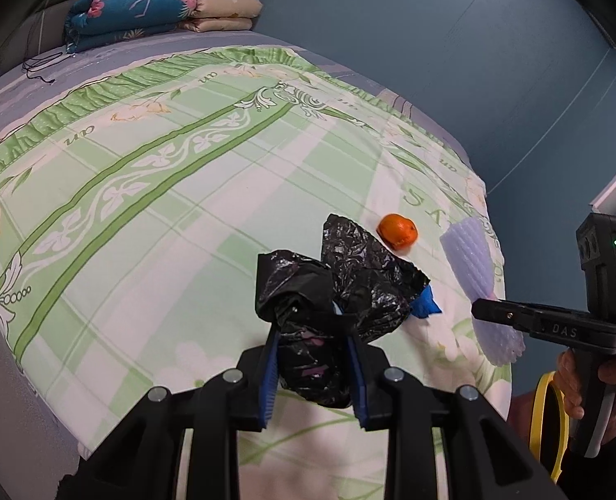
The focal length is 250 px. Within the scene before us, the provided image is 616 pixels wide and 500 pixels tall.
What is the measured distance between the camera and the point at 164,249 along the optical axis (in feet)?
0.72

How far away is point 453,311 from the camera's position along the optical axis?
13.18 inches

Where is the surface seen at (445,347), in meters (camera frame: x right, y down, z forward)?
(0.187, 0.129, 0.286)

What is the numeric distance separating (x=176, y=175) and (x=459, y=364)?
17.94 inches

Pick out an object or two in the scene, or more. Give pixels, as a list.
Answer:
- crumpled black plastic bag (339, 289)

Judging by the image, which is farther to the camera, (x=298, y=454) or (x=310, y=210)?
(x=310, y=210)

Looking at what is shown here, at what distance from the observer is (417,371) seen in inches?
9.72

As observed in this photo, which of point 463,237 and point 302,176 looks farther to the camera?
point 302,176

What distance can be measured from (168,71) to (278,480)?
823 millimetres

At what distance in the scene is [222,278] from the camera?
22.9 centimetres

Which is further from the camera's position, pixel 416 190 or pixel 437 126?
pixel 437 126

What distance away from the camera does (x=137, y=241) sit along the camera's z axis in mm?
212

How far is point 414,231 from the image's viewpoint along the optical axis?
35.1cm

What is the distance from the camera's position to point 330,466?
153 mm

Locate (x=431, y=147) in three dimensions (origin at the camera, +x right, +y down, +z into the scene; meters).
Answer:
(0.401, -0.345, 0.710)

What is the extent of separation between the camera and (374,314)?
13.1 cm

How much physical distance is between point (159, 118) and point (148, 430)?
0.47 meters

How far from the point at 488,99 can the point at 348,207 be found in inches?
60.16
